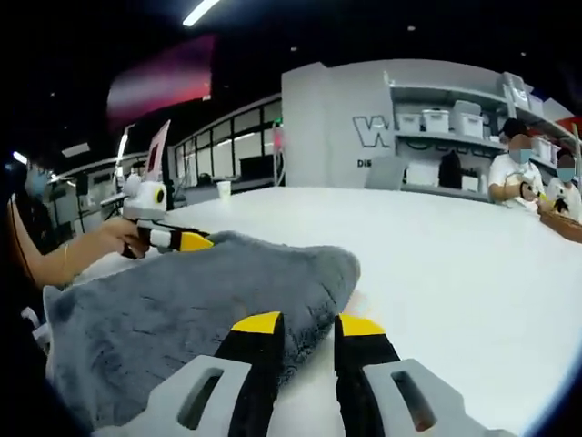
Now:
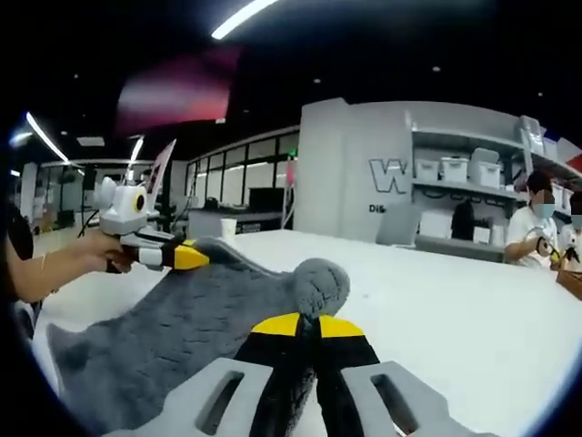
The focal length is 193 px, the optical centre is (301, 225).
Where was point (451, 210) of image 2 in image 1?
[437, 161]
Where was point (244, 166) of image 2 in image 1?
[231, 139]
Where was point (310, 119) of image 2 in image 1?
[291, 86]
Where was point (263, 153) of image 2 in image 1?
[248, 124]
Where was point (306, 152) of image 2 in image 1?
[291, 117]
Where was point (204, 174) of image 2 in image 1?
[192, 154]
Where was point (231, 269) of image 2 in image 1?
moved
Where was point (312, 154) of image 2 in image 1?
[296, 118]
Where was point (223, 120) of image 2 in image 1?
[208, 97]
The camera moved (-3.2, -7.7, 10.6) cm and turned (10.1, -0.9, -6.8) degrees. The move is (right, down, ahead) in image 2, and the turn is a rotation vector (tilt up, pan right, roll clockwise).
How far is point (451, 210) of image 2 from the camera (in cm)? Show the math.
Same point in image 1: (437, 161)
Lens distortion: too large to triangulate
Depth by eye ≈ 192.7 cm
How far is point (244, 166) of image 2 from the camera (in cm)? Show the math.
Same point in image 1: (231, 139)
Lens distortion: too large to triangulate
Depth by eye ≈ 448.3 cm
